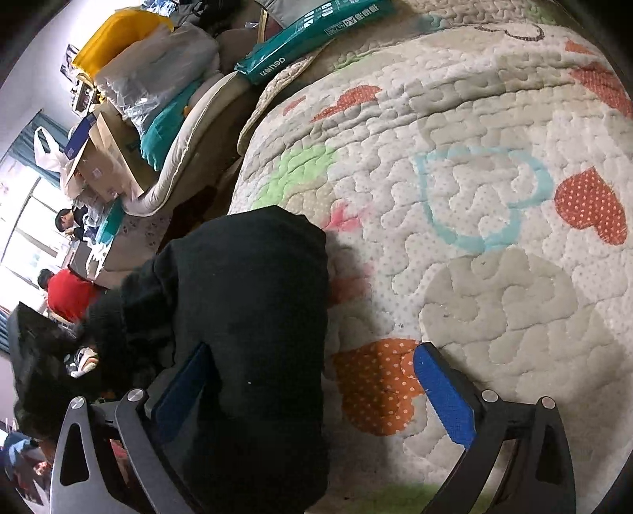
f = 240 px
Q1. How far is the spot at (296, 469) away from the quilted heart-pattern cover at (474, 197), in inches? Format: JSON
A1. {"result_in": 6.9}

Q2. Please tell me the depth of the spot at (465, 198) as seen from the camera. In inches, please. Format: JSON
A2. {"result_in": 4.8}

